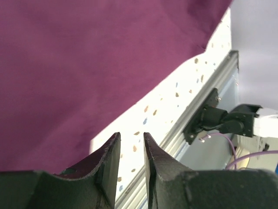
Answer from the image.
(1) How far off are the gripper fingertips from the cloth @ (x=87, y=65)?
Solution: about 98 mm
